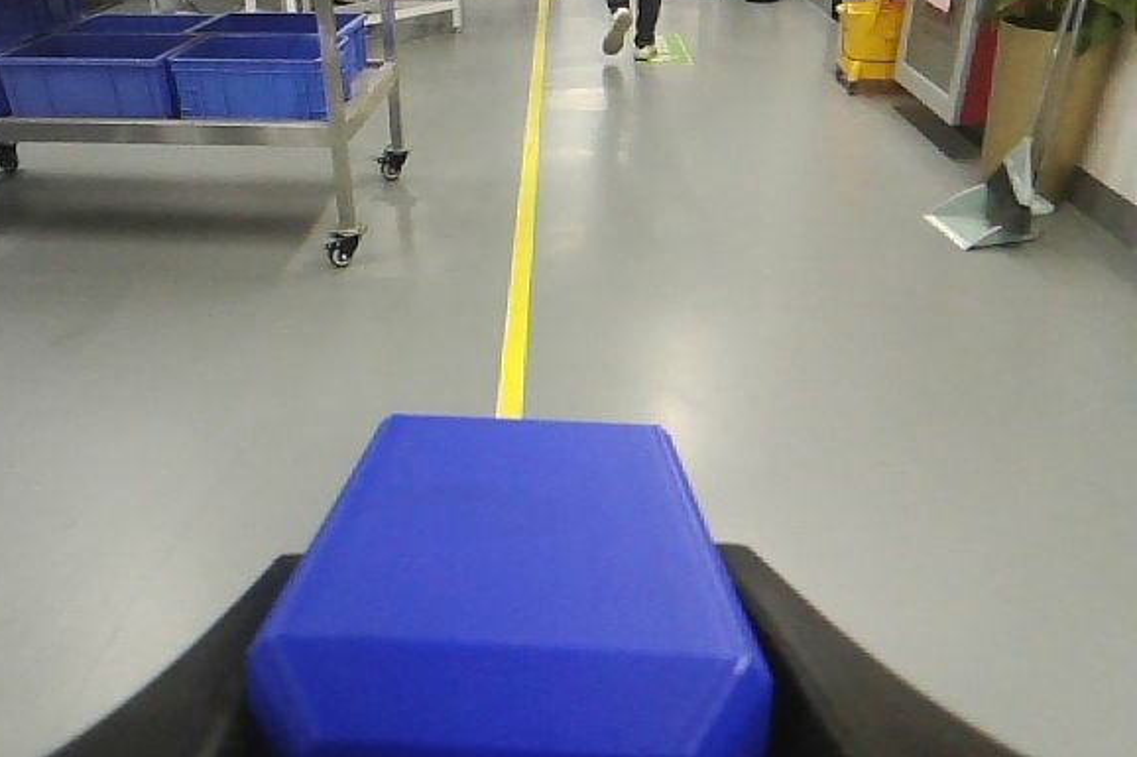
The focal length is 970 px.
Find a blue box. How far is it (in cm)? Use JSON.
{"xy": [510, 671], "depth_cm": 8.4}
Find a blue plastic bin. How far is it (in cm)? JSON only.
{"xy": [67, 75], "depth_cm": 257.0}
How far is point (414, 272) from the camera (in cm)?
265.3
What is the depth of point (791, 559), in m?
1.624
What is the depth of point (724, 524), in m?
1.706
